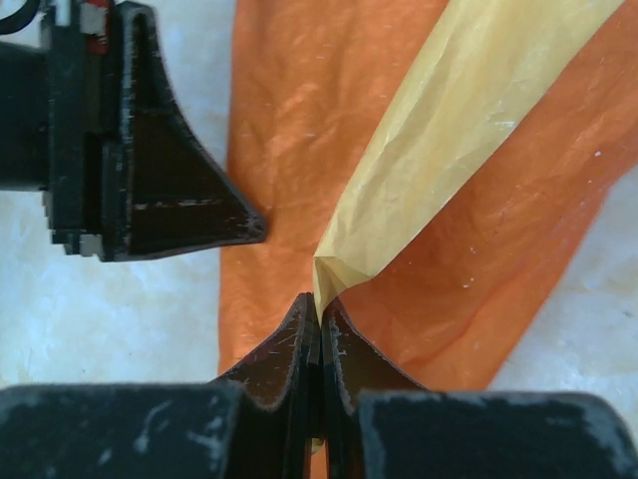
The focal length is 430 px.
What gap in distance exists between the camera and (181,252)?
20.4cm

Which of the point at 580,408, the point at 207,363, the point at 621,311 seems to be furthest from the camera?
the point at 207,363

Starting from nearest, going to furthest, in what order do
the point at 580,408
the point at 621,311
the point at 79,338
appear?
the point at 580,408, the point at 621,311, the point at 79,338

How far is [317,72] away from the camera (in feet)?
0.74

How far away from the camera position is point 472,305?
20.8 centimetres

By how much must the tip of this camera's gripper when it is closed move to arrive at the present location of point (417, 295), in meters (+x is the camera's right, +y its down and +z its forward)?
(0.048, 0.006, 0.062)

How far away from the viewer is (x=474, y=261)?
20.4 centimetres

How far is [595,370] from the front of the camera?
20.2 cm

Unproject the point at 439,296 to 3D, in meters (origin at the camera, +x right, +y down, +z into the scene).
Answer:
(0.059, 0.028, 0.209)

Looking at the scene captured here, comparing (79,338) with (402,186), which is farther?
(79,338)

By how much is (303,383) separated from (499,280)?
0.16 m

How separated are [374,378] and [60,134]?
0.455 ft

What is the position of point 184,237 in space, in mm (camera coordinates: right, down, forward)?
(-62, -1, 201)

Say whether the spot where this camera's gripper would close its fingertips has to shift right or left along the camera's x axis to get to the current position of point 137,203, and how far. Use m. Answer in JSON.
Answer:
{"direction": "left", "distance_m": 0.075}

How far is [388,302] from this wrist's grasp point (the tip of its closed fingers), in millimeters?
72

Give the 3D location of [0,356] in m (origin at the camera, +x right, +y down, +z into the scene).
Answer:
(-0.234, 0.086, 0.319)

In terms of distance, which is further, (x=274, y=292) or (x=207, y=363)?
(x=207, y=363)

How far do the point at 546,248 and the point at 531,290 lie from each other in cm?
2.2

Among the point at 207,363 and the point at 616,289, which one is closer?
the point at 616,289

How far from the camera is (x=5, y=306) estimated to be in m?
0.32

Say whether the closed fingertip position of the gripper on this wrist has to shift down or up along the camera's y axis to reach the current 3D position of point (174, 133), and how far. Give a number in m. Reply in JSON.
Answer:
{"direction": "up", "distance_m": 0.066}

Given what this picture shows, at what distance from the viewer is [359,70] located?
22.0cm

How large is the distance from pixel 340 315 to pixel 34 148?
129 millimetres

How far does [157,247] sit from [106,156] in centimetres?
4.5

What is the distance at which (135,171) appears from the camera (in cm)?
17.3

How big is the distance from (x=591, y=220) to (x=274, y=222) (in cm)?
15.8

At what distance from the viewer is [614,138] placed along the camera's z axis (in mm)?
185
